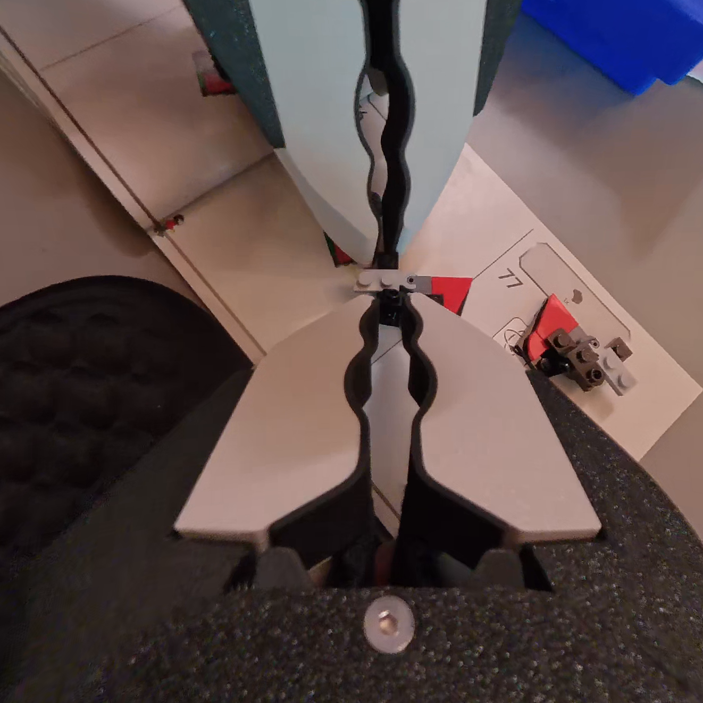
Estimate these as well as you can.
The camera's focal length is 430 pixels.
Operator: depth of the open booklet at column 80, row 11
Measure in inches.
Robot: Depth: 7.2 inches.
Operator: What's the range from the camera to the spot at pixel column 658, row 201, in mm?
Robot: It's about 176 millimeters away.
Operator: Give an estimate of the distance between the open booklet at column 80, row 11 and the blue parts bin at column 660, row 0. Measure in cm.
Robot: About 22.7 centimeters apart.
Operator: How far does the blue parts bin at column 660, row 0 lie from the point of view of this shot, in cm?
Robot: Estimated at 13.8 centimeters.
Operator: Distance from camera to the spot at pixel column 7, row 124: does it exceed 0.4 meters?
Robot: no
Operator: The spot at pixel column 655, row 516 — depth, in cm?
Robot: Somewhere near 6.2 centimeters.
